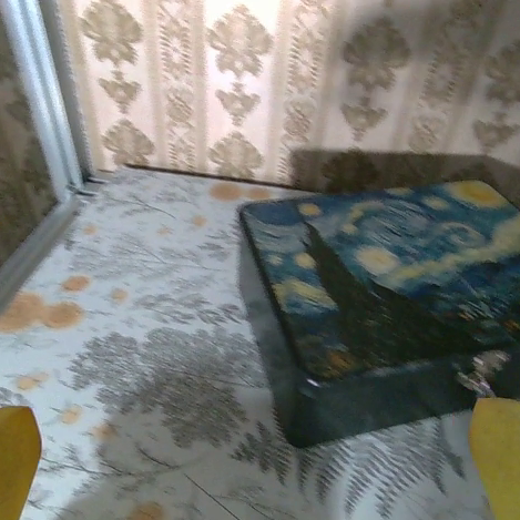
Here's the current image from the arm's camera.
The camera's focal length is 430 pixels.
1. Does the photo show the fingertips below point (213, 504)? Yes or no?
No
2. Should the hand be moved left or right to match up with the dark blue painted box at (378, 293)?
right
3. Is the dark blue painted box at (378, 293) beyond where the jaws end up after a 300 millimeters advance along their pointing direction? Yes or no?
No
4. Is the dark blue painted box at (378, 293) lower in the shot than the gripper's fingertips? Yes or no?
No
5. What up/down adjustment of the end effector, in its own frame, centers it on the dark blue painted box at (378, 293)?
Down by 72 millimeters
